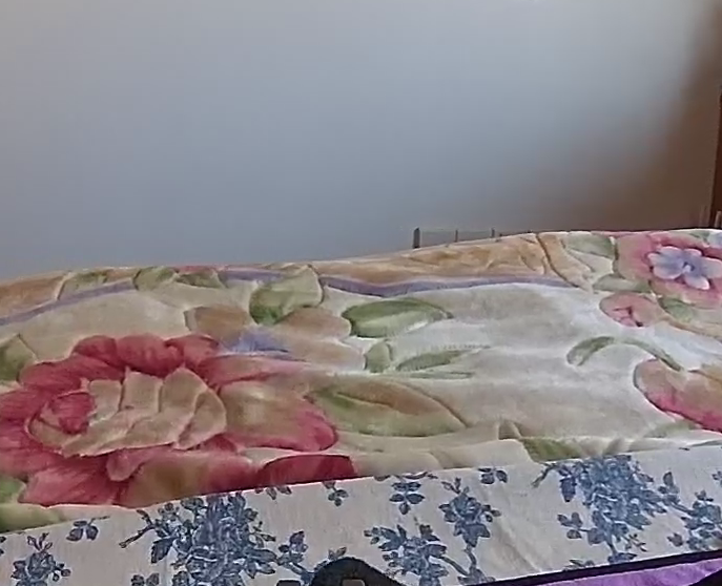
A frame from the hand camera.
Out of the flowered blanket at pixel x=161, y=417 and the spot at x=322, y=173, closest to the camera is the flowered blanket at pixel x=161, y=417.
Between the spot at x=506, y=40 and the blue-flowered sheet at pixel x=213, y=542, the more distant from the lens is the spot at x=506, y=40.
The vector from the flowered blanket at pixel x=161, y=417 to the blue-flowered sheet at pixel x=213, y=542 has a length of 189 millimeters.
